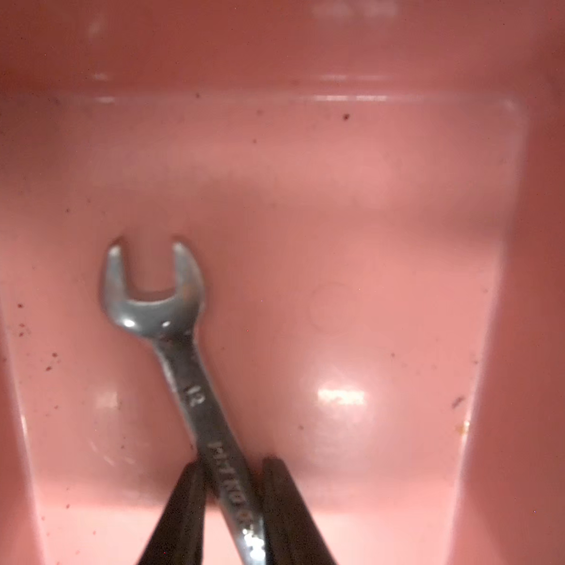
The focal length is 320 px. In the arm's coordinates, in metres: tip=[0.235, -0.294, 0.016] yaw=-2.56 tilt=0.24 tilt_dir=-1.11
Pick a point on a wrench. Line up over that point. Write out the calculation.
Wrench: at (156, 320)
Going straight down, the gripper lands at: (238, 465)
Gap right in the image ≈ -0.021 m
Gap up in the image ≈ 0.044 m
Image right, in the arm's axes = (cos(yaw), sin(yaw)) = (cos(-2.56), sin(-2.56)) = (-0.836, -0.549)
Image up, in the arm's axes = (-sin(yaw), cos(yaw)) = (0.549, -0.836)
Move = gap right × image right + gap up × image up = -0.021 × (-0.836, -0.549) + 0.044 × (0.549, -0.836) = (0.042, -0.025) m
Goal = tip + move = (0.235, -0.294) + (0.042, -0.025) = (0.277, -0.319) m
Length of the move = √(0.042² + (-0.025)²) = 0.049 m
Lined up before the move (within 0.02 m)? 0.049 ≥ 0.02, so no
